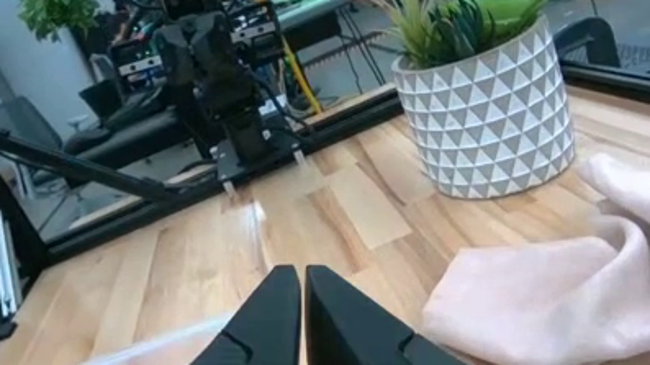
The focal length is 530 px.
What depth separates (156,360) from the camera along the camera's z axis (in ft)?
1.417

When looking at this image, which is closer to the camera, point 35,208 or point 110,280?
point 110,280

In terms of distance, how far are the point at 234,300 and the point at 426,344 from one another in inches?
16.77

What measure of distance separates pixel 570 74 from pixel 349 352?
0.661 meters

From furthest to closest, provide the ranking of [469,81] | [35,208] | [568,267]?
[35,208]
[469,81]
[568,267]

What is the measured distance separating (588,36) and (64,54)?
4.182m

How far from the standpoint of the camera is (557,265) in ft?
1.102

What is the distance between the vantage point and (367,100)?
833mm

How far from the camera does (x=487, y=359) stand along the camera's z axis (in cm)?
30.6

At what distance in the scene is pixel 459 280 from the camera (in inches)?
14.50

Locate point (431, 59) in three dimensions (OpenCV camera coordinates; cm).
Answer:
(8.6, -10.2, 46.2)

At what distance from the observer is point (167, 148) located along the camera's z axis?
1.162m

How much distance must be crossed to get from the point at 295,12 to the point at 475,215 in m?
0.783

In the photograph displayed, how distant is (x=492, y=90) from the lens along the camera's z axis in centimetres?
44.1

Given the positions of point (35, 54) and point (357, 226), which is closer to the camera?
point (357, 226)

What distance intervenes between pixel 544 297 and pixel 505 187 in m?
0.162

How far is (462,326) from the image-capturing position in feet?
1.076

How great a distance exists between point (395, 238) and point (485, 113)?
0.127 meters

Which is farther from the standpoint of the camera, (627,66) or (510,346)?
(627,66)

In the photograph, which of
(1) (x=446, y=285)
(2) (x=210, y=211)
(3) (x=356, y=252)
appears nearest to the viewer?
(1) (x=446, y=285)

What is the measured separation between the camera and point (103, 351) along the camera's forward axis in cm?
47.5

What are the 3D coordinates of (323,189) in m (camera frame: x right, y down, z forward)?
(-0.004, 0.008, 0.638)

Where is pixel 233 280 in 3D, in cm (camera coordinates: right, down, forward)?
(-9.0, 9.6, 51.3)
